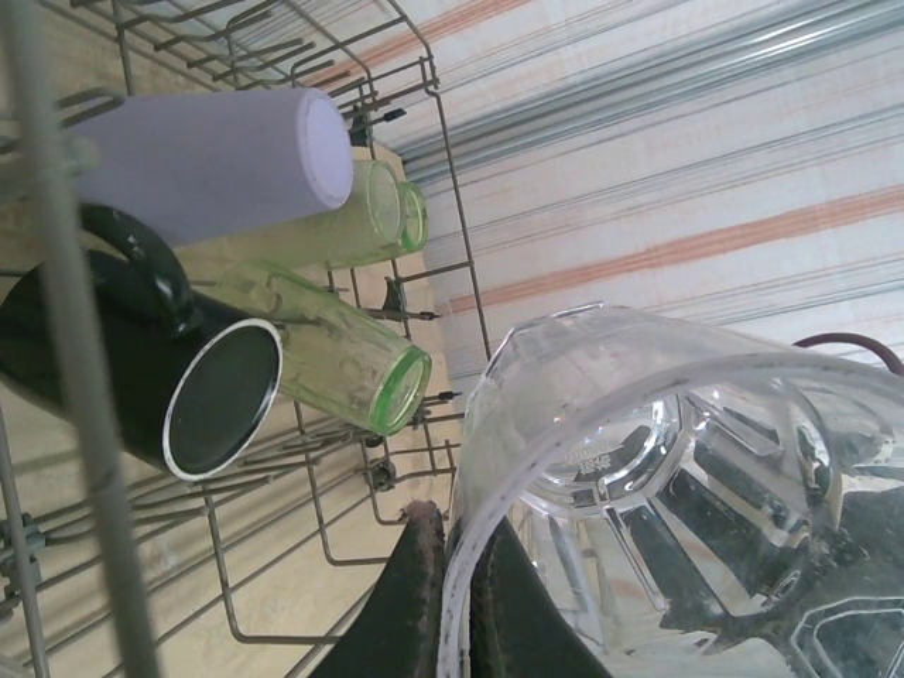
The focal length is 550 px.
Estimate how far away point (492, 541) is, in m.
0.072
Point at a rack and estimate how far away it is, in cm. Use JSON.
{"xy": [284, 57], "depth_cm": 43.3}
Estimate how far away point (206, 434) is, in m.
0.250
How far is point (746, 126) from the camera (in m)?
0.781
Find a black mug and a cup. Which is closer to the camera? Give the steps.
Black mug: at (192, 363), depth ≈ 22.0 cm
Cup: at (353, 367), depth ≈ 33.6 cm
Depths: 22.0 < 33.6
Closer to the camera: black mug
